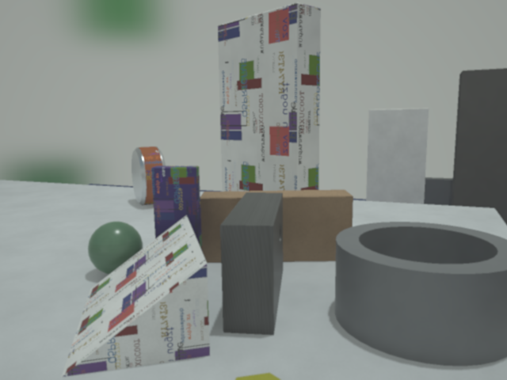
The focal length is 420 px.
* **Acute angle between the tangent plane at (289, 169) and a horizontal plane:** 90°
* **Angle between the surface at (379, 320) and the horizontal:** 90°
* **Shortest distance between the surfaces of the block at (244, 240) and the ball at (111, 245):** 8.3 cm
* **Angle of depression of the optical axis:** 10°
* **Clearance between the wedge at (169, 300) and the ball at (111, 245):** 0.8 cm
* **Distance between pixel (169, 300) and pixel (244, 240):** 5.2 cm
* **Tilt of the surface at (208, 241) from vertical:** 0°
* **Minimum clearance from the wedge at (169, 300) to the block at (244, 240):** 1.1 cm
